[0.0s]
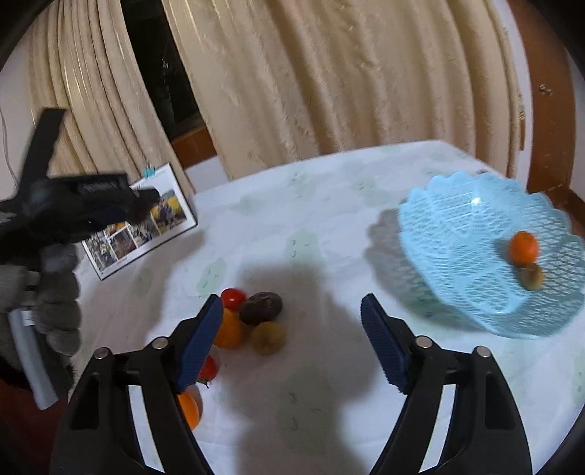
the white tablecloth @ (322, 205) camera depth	34 cm.
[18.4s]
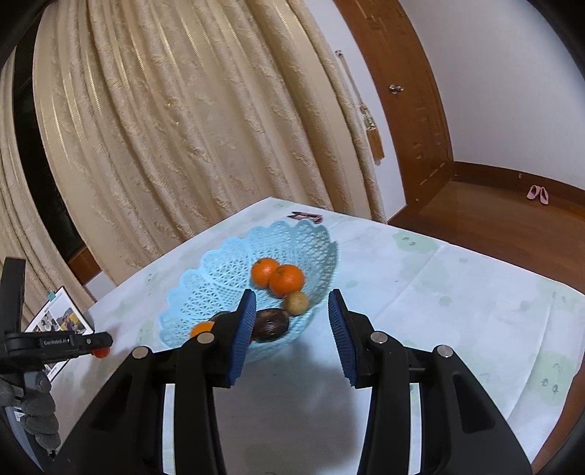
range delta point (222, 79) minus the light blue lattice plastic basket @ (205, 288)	35 cm.
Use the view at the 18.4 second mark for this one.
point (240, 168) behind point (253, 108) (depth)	12 cm.
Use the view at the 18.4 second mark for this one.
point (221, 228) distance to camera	55 cm.
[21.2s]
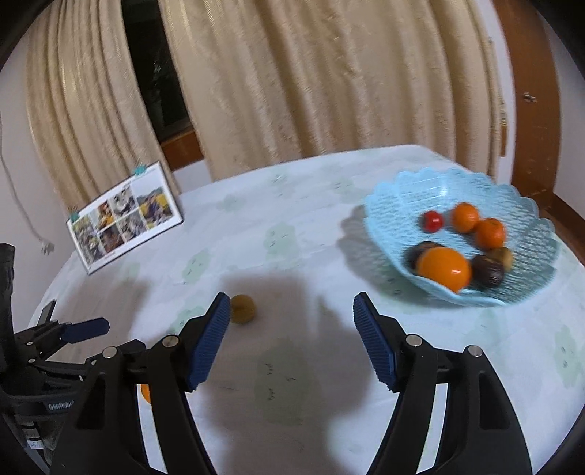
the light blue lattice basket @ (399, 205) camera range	24 cm.
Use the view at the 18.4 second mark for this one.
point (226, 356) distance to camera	7 cm.
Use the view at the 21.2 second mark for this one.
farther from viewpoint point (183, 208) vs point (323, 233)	Point (183, 208).
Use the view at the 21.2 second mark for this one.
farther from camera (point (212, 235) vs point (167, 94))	Point (167, 94).
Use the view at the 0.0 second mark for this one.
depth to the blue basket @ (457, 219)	21 cm.
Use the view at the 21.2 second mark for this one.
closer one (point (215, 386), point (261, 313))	Point (215, 386).
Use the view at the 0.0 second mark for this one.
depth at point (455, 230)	21 cm.
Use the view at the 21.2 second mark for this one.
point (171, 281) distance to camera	28 cm.
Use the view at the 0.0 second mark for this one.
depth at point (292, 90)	59 cm.
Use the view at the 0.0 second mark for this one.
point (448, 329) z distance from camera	14 cm.
